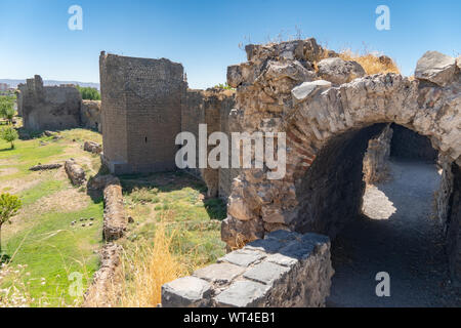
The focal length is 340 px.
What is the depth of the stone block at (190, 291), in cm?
260.2
